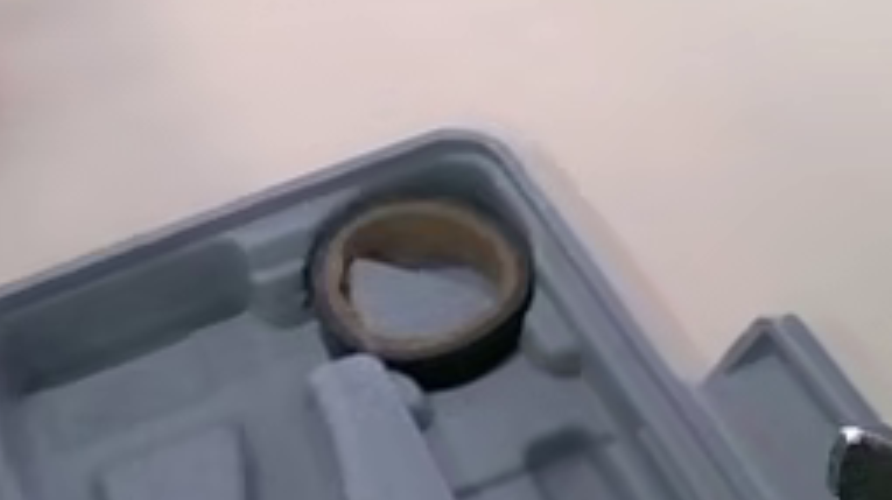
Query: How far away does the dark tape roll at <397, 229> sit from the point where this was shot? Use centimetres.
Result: ~27 centimetres
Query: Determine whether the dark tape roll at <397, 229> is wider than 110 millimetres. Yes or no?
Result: no
